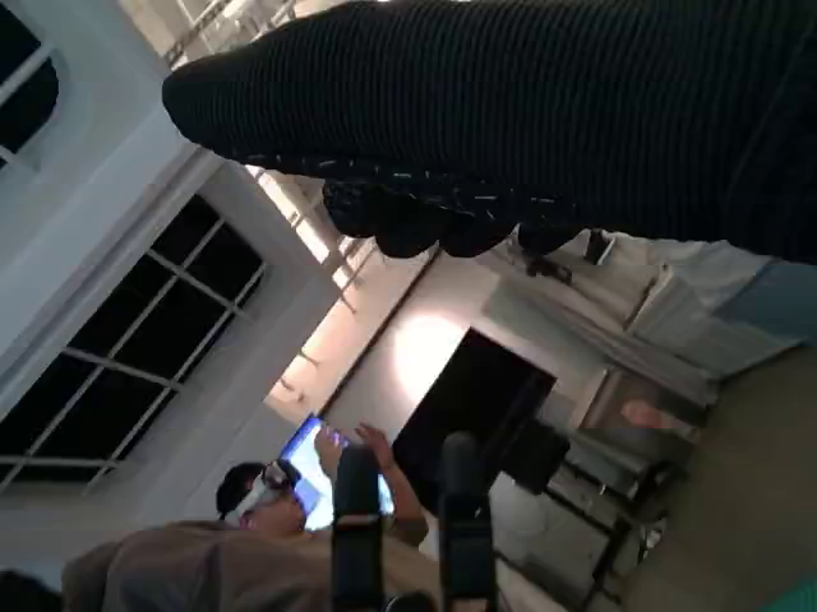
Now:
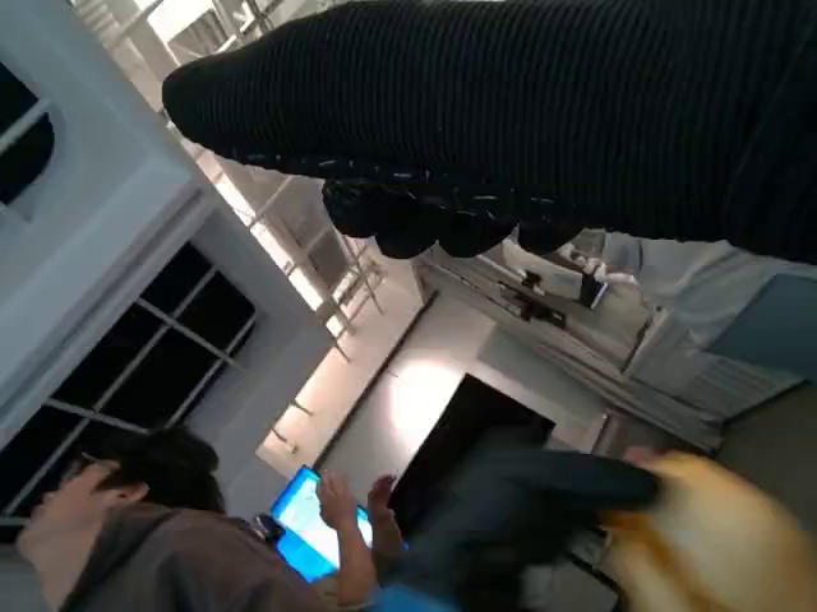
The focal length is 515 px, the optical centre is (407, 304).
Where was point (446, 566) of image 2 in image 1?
moved
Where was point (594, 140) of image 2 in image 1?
on the gripper
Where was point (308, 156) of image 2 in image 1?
on the gripper
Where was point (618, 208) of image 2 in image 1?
on the gripper
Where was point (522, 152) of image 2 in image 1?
on the gripper
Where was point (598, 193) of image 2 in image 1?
on the gripper
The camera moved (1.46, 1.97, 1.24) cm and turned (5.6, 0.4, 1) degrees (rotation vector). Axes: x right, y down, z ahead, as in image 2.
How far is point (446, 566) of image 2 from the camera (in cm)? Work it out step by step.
Match in image 1: it moved, so can't triangulate
Depth by eye ≈ 18.2 cm
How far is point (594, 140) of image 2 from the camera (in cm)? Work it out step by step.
Match in image 1: it moves with the camera, so can't triangulate
Depth by eye ≈ 6.2 cm
